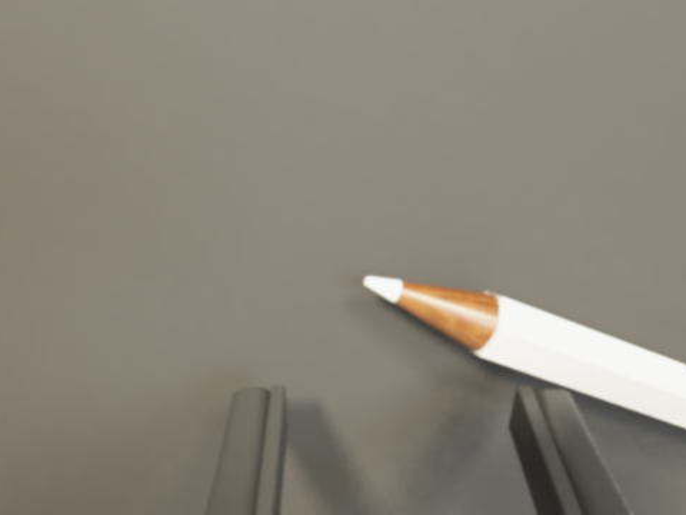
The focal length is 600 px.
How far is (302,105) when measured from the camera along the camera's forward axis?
7.8cm

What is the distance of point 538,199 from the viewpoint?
0.09 metres

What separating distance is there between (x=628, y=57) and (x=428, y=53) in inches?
0.97

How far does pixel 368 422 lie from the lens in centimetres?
11.1

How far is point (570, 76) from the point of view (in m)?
0.08

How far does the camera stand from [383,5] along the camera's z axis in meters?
0.07

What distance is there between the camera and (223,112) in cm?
7.8

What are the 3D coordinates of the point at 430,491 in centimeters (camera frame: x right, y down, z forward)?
(1.8, 4.8, 12.3)

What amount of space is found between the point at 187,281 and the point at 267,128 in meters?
0.03

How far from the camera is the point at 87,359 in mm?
102

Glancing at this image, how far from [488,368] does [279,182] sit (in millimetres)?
49

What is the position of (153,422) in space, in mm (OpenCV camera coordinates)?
(-36, 31, 111)

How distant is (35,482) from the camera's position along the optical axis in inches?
4.75

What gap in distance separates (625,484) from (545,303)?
0.170 feet

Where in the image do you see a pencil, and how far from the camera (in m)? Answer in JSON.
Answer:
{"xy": [589, 362], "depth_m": 0.090}
